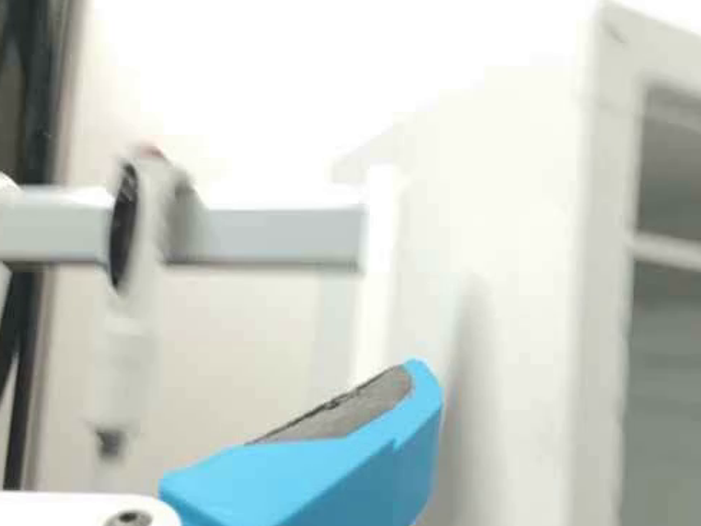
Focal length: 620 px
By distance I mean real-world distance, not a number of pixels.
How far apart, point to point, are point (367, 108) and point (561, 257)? About 817 millimeters
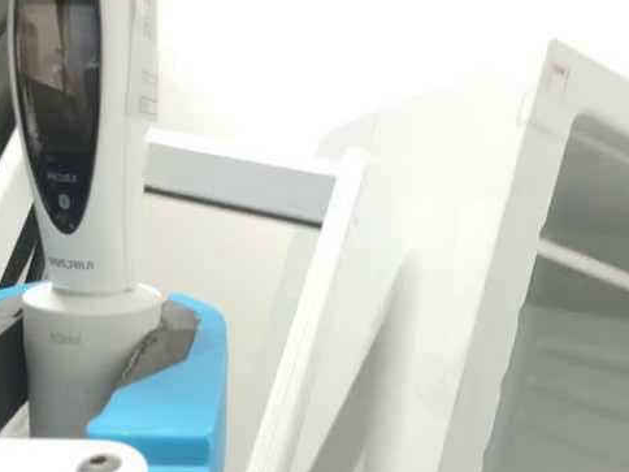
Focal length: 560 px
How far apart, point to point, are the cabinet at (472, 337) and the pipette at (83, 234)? About 291 millimeters
